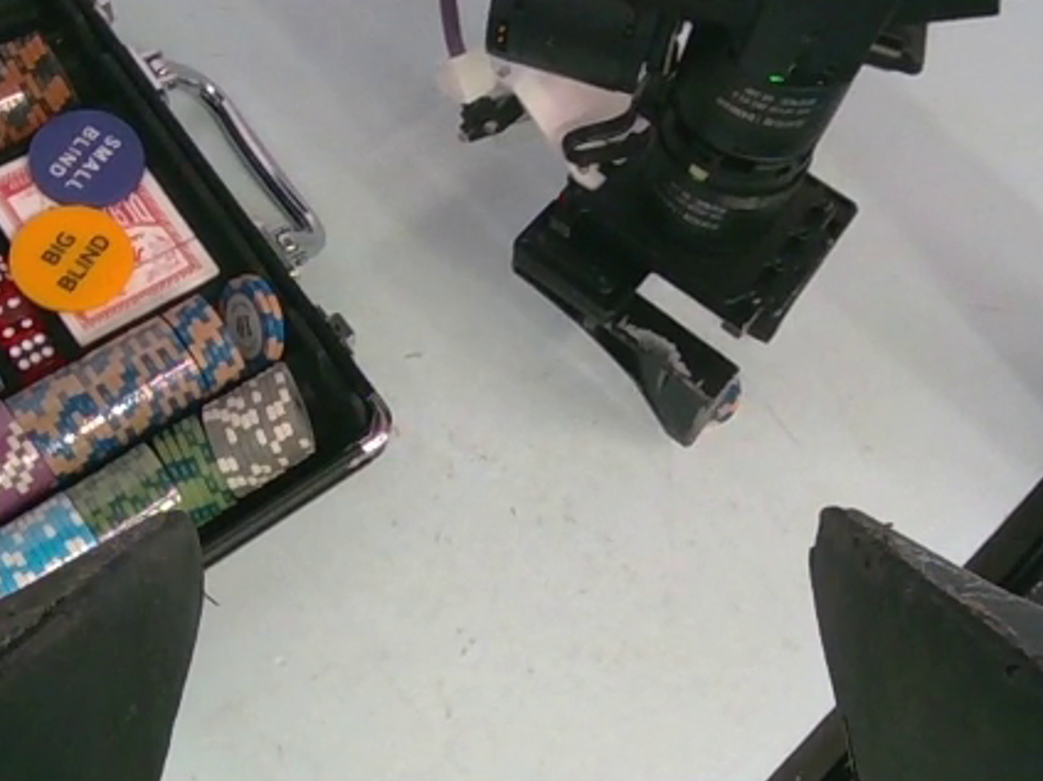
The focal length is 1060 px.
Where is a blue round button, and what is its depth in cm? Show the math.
Position in the image: (85, 158)
Edges: (28, 157), (144, 157)
Size in pixels = 144 - 28 = 116 px
True size ≈ 4.8 cm
Depth = focal length · true size / size in pixels = 1060 · 4.8 / 116 = 43.9 cm
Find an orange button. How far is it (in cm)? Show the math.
Position in the image: (70, 250)
Edges: (11, 258), (134, 258)
Size in pixels = 134 - 11 = 123 px
True size ≈ 4.9 cm
Depth = focal length · true size / size in pixels = 1060 · 4.9 / 123 = 42.2 cm
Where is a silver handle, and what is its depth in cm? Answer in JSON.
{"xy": [297, 237], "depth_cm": 47.9}
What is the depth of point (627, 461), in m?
0.49
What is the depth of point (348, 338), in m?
0.45
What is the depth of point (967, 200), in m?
0.59
